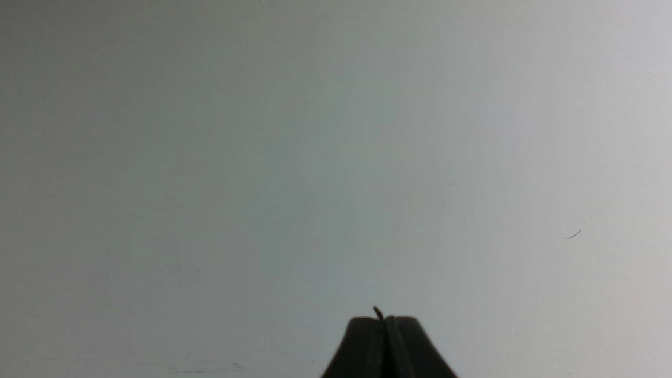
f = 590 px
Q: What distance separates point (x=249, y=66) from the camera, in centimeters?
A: 51.3cm.
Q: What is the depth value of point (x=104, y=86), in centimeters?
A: 53.7cm.
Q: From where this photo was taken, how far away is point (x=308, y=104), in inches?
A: 19.8in.
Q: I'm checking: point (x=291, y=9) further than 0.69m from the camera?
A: No.
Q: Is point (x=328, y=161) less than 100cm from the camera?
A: Yes.
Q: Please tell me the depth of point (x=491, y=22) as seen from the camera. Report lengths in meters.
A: 0.477m.
